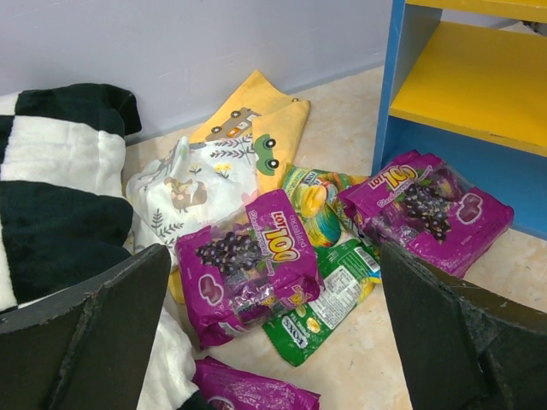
Question: What's the distance from my viewpoint to the green bag at <329, 299>?
Answer: 42.3 cm

Question: How far away does the surface at <228, 286> sit from the point where this was shot?
Answer: 40.4 cm

Question: Which is the closer of the two, the surface at <15, 352> or the surface at <488, 205>?
Answer: the surface at <15, 352>

Question: Which lies at the greater depth: the surface at <233, 380> or the surface at <447, 225>?
Answer: the surface at <447, 225>

Question: The surface at <11, 244> closer than 76 cm to the lens? Yes or no?
Answer: yes

Question: Along the viewing direction, how far away is the surface at <28, 225>?
Answer: 35.3 cm

Question: distance from the green bag at <329, 299> to the surface at <233, 380>?
Answer: 13.8 cm

